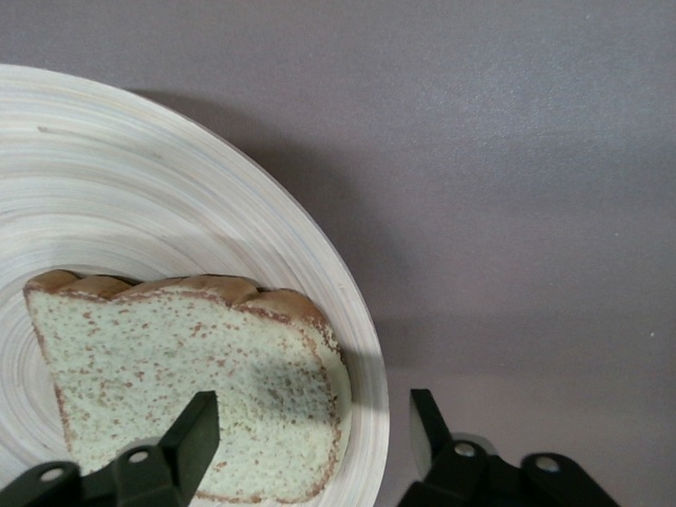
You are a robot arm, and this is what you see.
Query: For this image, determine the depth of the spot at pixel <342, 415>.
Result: Approximately 0.171 m
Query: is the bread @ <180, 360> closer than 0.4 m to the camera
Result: Yes
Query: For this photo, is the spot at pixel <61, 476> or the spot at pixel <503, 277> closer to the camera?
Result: The spot at pixel <61, 476>
